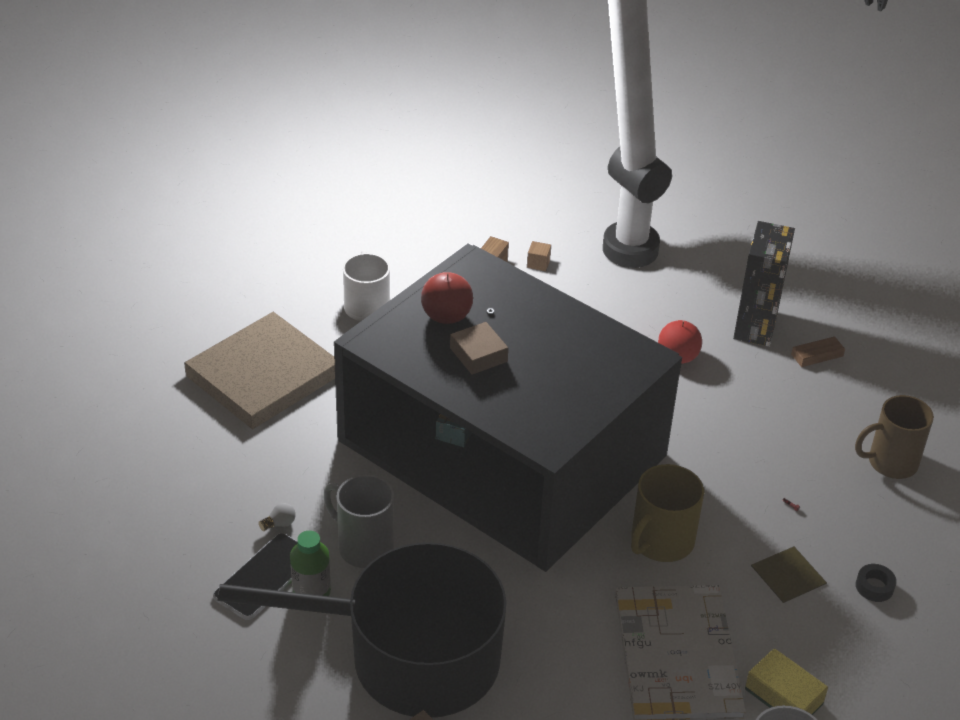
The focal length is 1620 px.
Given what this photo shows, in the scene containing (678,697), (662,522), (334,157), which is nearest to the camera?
(678,697)

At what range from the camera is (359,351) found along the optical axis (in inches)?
90.47

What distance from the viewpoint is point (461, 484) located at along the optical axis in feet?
7.759

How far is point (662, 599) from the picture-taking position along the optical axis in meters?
2.220

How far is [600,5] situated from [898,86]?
2.111 feet

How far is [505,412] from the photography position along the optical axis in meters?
2.216

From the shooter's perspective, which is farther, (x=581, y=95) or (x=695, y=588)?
(x=581, y=95)

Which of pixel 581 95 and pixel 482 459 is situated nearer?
pixel 482 459

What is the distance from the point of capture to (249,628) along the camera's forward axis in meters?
2.179

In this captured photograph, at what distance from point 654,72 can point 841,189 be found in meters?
0.490

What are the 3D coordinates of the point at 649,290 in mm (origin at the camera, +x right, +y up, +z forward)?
(285, 117, 2731)

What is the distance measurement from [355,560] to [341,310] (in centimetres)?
55.0

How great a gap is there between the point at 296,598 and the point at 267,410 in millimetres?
469

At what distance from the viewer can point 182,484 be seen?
7.772ft

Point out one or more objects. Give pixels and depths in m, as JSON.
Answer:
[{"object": "mug", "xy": [662, 525], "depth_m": 2.240}, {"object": "pot", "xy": [414, 625], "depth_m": 2.186}]

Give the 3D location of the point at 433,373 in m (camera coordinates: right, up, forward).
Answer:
(-0.065, -0.019, 2.269)

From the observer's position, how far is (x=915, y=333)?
267.1cm

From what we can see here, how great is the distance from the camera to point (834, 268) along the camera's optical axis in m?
2.791
